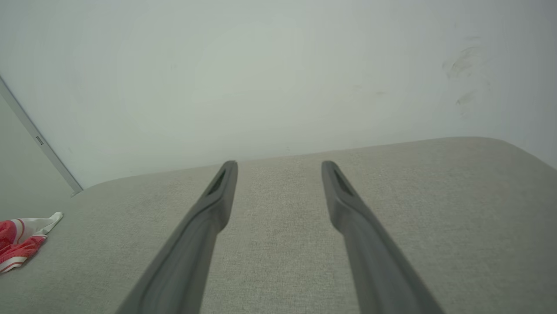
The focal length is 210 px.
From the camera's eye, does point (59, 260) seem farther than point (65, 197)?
No

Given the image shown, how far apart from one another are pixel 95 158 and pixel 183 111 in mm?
482

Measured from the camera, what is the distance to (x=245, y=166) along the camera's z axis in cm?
49.2

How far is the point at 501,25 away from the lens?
436mm

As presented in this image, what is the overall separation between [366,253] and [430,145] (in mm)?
451

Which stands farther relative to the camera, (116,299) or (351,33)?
(351,33)

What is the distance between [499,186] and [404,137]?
1.057ft

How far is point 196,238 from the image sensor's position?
0.068 meters

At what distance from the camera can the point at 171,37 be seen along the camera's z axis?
559mm

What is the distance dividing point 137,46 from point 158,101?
0.517 feet

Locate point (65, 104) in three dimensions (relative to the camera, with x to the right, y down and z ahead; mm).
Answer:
(-751, -176, 715)

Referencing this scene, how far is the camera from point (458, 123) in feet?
1.800

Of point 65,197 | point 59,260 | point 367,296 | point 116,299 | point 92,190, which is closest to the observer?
point 367,296

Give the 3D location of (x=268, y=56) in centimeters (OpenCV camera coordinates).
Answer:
(-2.4, -25.3, 54.4)

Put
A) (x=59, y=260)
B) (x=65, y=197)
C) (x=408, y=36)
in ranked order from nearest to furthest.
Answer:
1. (x=59, y=260)
2. (x=408, y=36)
3. (x=65, y=197)

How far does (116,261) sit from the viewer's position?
1.015 ft

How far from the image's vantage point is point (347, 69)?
531 mm

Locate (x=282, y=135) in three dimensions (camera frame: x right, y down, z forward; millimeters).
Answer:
(13, -58, 643)

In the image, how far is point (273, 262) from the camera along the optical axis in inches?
10.03

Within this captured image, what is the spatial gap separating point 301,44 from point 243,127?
28.2 cm

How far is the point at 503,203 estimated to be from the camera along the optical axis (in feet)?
0.846

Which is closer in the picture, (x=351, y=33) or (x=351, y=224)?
(x=351, y=224)

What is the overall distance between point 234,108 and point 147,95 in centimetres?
28.2
